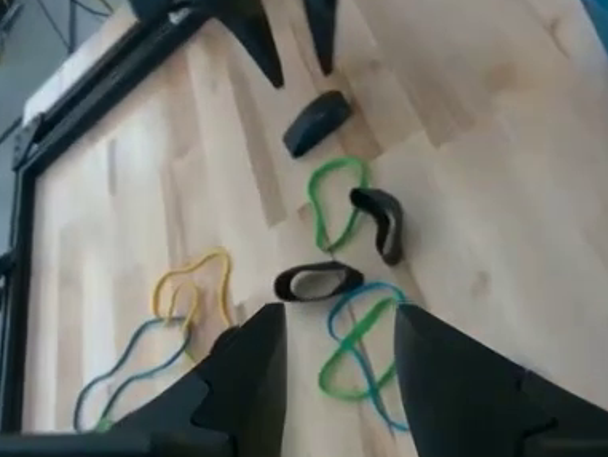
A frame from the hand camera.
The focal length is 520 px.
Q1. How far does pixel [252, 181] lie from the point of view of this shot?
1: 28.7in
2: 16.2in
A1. 2

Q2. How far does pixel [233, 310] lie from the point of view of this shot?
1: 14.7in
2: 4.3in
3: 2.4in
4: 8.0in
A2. 1

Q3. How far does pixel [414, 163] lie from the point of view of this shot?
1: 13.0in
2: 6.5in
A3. 1

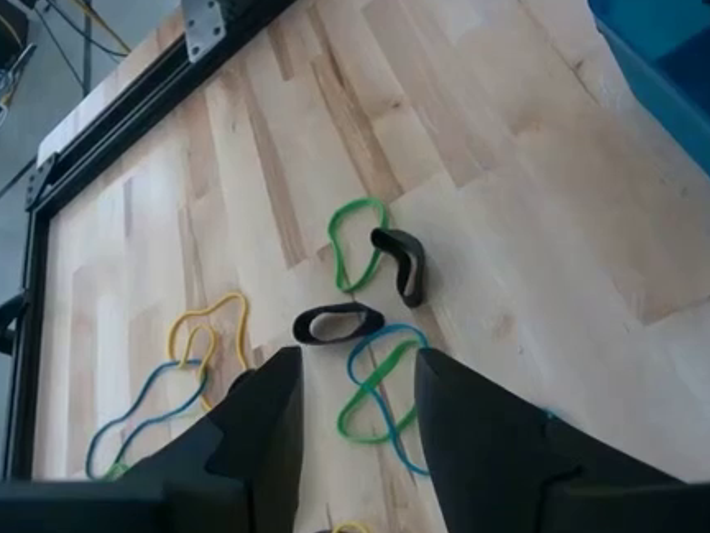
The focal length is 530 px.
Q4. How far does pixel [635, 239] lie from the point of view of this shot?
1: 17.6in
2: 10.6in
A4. 2

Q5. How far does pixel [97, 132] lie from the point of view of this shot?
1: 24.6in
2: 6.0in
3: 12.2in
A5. 1

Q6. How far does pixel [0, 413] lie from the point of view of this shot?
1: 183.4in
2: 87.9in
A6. 2

